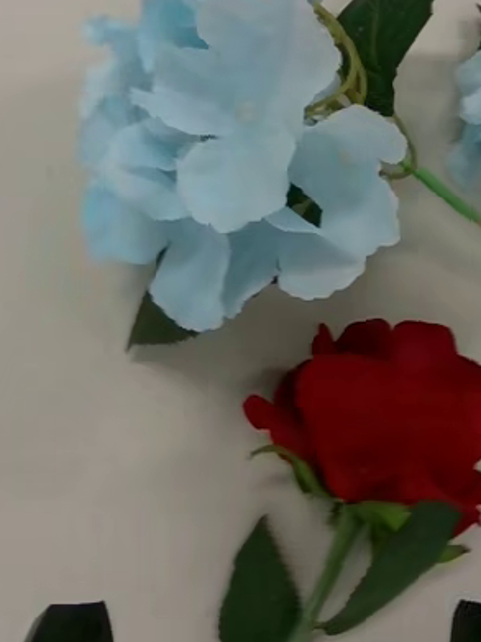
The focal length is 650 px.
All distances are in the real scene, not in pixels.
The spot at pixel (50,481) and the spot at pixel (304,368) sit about 10.2 cm from each other.
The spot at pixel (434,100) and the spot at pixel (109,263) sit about 16.6 cm from each other.
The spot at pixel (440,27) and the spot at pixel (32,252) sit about 21.6 cm from each other.
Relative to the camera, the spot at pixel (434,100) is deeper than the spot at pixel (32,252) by 4.0 cm.
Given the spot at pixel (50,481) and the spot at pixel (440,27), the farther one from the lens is the spot at pixel (440,27).
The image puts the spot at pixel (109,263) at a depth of 25.5 cm.
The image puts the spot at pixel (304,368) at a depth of 21.3 cm.
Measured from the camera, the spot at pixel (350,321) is 26.6 cm away.
